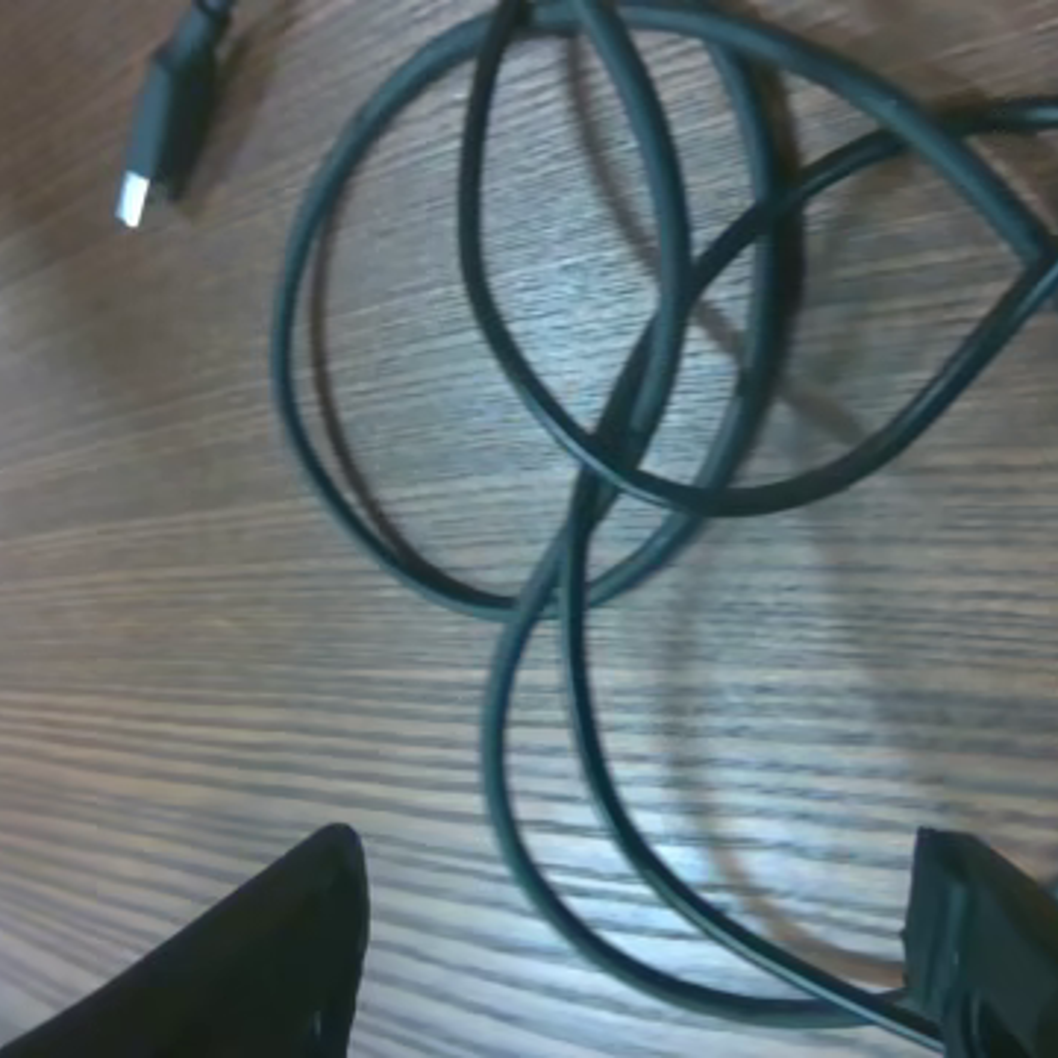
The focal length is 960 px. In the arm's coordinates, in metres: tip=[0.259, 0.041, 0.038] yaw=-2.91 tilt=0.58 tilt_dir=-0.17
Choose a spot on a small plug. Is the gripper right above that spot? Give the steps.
Small plug: at (174, 107)
Where the gripper would land: (837, 704)
Error right in the image: about -0.135 m
Error up in the image: about 0.094 m
Image right, in the arm's axes = (cos(yaw), sin(yaw)) = (cos(-2.91), sin(-2.91)) = (-0.973, -0.230)
Image up, in the arm's axes = (-sin(yaw), cos(yaw)) = (0.230, -0.973)
Move = error right * image right + error up * image up = -0.135 * (-0.973, -0.230) + 0.094 * (0.230, -0.973) = (0.153, -0.060) m
Goal = tip + move = (0.259, 0.041) + (0.153, -0.060) = (0.412, -0.019) m
Distance to move = sqrt(0.153^2 + (-0.060)^2) = 0.164 m
Lined up (within 0.02 m)? 0.164 >= 0.02, so no
